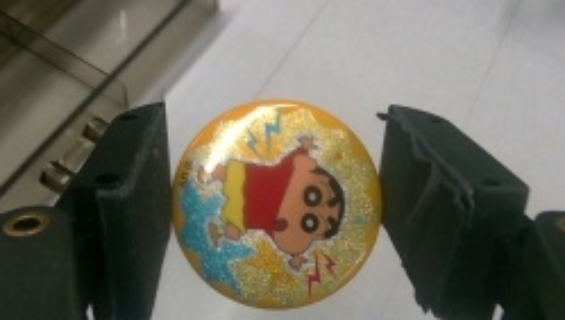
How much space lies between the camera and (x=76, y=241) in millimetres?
73

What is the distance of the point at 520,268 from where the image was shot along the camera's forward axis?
2.94 inches

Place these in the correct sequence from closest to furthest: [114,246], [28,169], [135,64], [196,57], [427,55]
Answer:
1. [114,246]
2. [28,169]
3. [135,64]
4. [196,57]
5. [427,55]

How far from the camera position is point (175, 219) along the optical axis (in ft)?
0.307

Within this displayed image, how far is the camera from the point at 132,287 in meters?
0.076

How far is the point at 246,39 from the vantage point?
0.252m

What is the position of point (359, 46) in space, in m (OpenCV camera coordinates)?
(0.039, -0.058, 0.263)

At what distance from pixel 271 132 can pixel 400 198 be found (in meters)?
0.028

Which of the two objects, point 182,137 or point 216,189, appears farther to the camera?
point 182,137

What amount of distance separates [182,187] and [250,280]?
0.072 ft

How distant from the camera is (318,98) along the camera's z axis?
9.46 inches

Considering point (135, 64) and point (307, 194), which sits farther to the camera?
point (135, 64)

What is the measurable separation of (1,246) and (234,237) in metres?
0.040

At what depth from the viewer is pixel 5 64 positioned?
219 millimetres

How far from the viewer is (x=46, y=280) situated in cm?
5.9

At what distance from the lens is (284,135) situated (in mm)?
95

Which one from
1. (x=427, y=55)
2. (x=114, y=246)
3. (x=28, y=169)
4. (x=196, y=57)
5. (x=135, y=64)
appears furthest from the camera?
(x=427, y=55)

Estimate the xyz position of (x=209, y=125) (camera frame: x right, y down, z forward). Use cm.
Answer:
(-1.5, -0.7, 9.7)

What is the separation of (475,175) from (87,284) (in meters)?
0.062

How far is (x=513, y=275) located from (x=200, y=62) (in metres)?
0.191

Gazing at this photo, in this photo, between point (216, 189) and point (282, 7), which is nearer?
point (216, 189)

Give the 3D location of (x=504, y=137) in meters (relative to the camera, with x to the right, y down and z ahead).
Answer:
(0.106, -0.011, 0.247)
